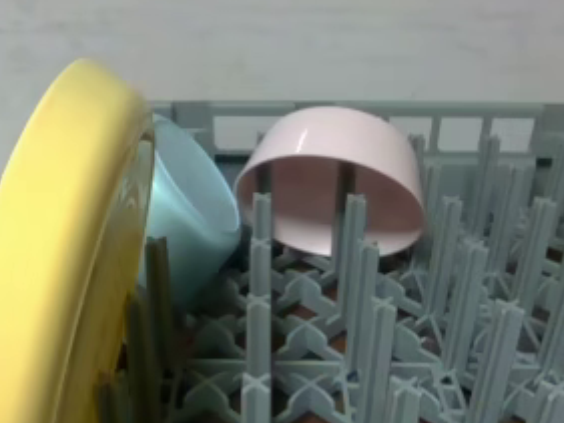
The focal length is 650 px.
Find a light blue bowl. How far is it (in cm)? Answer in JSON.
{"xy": [195, 219], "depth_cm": 35.9}
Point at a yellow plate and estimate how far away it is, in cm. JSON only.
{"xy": [35, 339], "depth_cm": 14.5}
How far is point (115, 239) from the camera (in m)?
0.192
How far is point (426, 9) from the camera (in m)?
0.537
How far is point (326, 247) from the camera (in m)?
0.469
